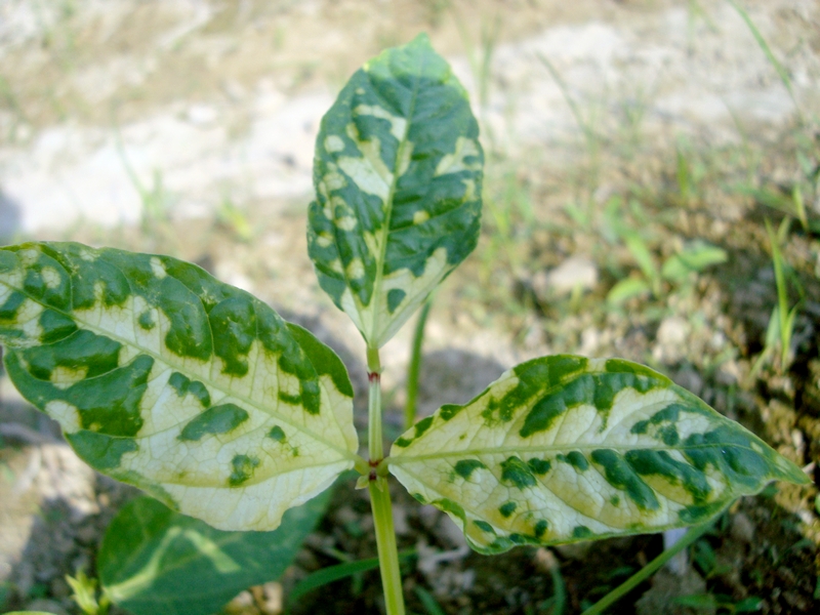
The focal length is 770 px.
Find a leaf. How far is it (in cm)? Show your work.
Position in the image: (581, 456)
Opposite edges: (387, 462), (790, 462)
Size in pixels = 790 − 387 = 403 px
Real size ≈ 7.4 cm
Depth = focal length × real size / size in pixels = 770 × 7.4 / 403 = 14.1 cm
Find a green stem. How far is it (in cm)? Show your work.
Position in the image: (415, 366)
Opposite edges: (406, 428), (427, 297)
Size in pixels = √((427 − 406)² + (428 − 297)²) = 133 px
Real size ≈ 3.5 cm
Depth = focal length × real size / size in pixels = 770 × 3.5 / 133 = 20.3 cm
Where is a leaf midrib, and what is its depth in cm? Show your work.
Position in the image: (548, 449)
Opposite edges: (388, 458), (757, 452)
Size in pixels = √((757 − 388)² + (458 − 452)²) = 369 px
Real size ≈ 7.2 cm
Depth = focal length × real size / size in pixels = 770 × 7.2 / 369 = 15.0 cm
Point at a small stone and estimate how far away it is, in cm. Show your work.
Position in the image: (567, 277)
Opposite edges: (533, 287), (597, 269)
Size in pixels = √((597 − 533)² + (287 − 269)²) = 66 px
Real size ≈ 2.3 cm
Depth = focal length × real size / size in pixels = 770 × 2.3 / 66 = 26.8 cm
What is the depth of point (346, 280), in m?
0.16
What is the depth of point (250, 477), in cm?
14.3
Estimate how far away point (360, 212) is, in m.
0.16
